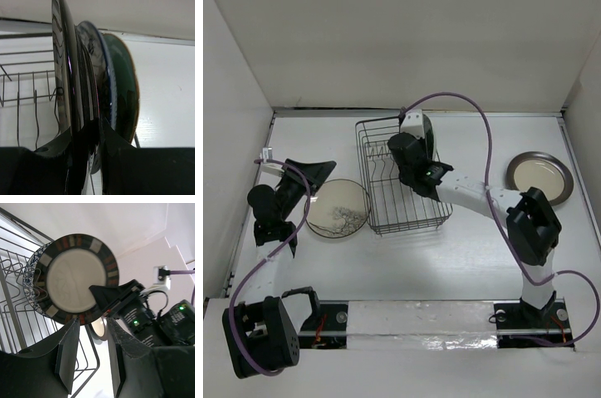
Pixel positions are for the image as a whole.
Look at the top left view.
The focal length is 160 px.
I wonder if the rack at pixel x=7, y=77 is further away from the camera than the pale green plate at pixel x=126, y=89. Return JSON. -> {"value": true}
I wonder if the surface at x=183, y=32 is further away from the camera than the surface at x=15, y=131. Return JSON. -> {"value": true}
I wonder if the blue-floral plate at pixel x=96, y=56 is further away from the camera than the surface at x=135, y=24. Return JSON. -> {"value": false}
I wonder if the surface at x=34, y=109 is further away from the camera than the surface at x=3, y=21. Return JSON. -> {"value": false}
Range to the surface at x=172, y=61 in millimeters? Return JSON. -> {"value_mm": 459}
